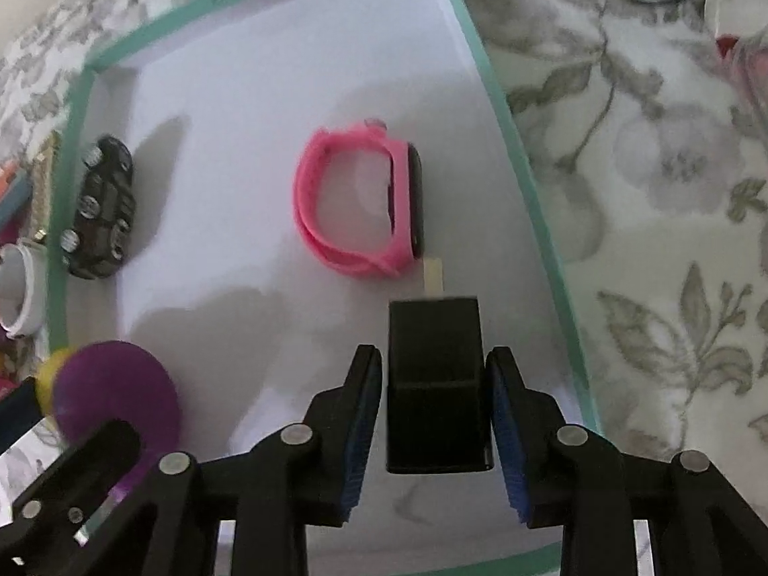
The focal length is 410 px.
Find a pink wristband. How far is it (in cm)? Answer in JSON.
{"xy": [355, 212], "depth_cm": 16.9}
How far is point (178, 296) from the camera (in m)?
0.17
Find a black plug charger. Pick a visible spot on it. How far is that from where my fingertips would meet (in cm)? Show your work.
Where the fingertips would meet: pixel (432, 362), depth ≈ 12.9 cm
Black plug charger: pixel (436, 380), depth ≈ 11.1 cm
Ahead = object depth − fingertip depth = 11.1 − 12.9 = -1.8 cm
Right of the fingertips ≈ 0.1 cm
Down from the fingertips ≈ 0.0 cm
Distance = √(ahead² + right² + down²) = √((-1.8)² + 0.1² + 0.0²) = 1.8 cm
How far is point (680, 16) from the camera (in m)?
0.19
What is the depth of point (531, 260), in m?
0.16
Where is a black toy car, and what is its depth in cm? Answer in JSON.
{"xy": [103, 206], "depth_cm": 15.4}
